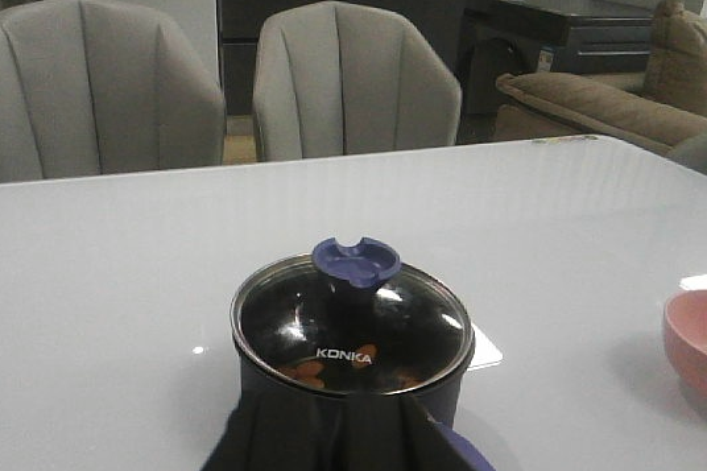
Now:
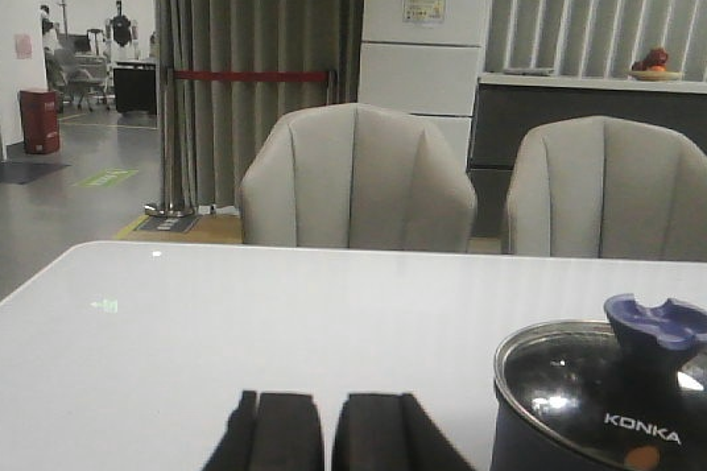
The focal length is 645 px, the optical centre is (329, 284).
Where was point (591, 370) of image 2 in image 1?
[308, 307]
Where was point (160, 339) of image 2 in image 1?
out of view
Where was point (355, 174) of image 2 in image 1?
[92, 77]
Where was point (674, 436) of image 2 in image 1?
[367, 358]
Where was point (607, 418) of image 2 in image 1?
[318, 353]
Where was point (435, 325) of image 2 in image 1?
[191, 253]
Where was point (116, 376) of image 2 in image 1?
out of view
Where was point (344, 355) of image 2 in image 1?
[103, 304]
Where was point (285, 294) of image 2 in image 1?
[31, 243]
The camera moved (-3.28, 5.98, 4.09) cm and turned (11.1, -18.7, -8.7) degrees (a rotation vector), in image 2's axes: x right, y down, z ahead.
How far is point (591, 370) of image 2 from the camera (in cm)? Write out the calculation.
In image 1: (308, 307)
Lens distortion: small
With the camera's turn undone = (308, 307) rotated by (-11.1, 18.7, 8.7) degrees = (513, 452)
Shift in y = 452 - 370 = 82 px
Pixels from centre = 452 - 284 = 168 px
Depth = (focal length · move down - pixels from centre · move ahead) / shift = (645 · 5.98 - 168 · 4.09) / 82 = (3857.1 - 687.12) / 82 = 3169.98 / 82 = 38.7 cm
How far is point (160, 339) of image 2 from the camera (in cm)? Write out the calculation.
In image 1: out of view, so can't triangulate
Estimated depth ≈ 62.9 cm
